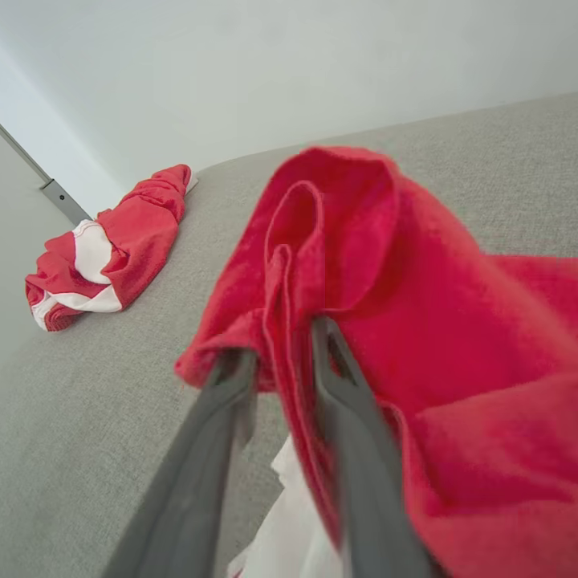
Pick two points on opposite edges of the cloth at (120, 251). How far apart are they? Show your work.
Real size ≈ 17.4 cm
Opposite edges: (31, 309), (184, 211)
Apparent size = √((184 − 31)² + (309 − 211)²) = 182 px
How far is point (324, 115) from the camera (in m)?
0.568
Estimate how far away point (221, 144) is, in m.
0.722
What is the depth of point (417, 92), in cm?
47.8
